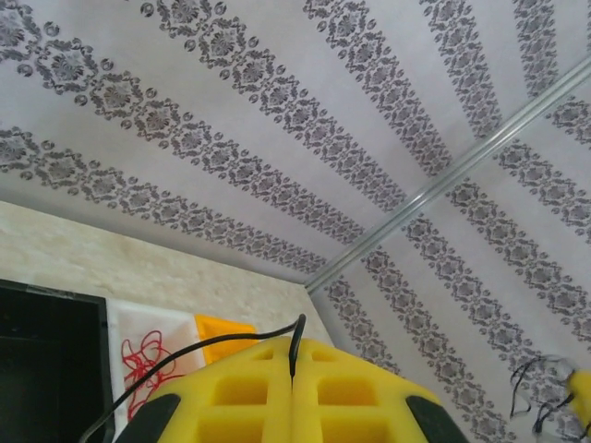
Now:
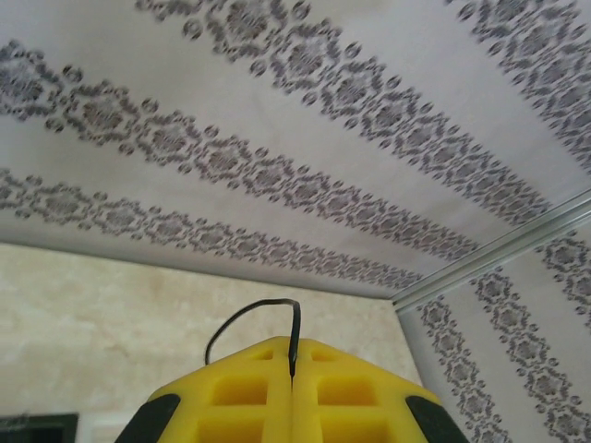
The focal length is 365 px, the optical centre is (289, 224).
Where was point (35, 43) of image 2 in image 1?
[88, 41]
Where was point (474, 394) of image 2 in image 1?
[371, 344]
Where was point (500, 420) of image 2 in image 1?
[390, 357]
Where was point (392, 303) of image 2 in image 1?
[305, 287]
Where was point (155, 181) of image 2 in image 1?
[140, 153]
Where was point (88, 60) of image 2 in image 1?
[121, 56]
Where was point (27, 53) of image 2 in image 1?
[81, 48]
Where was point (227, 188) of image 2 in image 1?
[190, 164]
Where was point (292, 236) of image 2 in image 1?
[231, 213]
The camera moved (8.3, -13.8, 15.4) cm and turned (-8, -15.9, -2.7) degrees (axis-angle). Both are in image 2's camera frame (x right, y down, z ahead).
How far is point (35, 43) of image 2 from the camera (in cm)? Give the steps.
Same point in image 1: (88, 41)
Lens distortion: small
Without the rotation = (88, 41) rotated by (8, 15.9, 2.7) degrees = (204, -11)
Parallax in x = 204 - 35 = 169 px
Pixels from centre = 204 - 289 = -85 px
Depth = (focal length * move right - pixels from centre * move ahead) / parallax = (365 * 8.3 - (-85) * 15.4) / 169 = (3029.5 - (-1309)) / 169 = 4338.5 / 169 = 25.7 cm
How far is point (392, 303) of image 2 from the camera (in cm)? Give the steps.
Same point in image 1: (305, 287)
Lens distortion: small
Without the rotation = (305, 287) rotated by (8, 15.9, 2.7) degrees = (408, 240)
Parallax in y = 240 - 303 = -63 px
Pixels from centre = 240 - 224 = 16 px
Depth = (focal length * move down - pixels from centre * move ahead) / parallax = (365 * (-13.8) - 16 * 15.4) / (-63) = (-5037 - 246.4) / (-63) = -5283.4 / (-63) = 83.9 cm
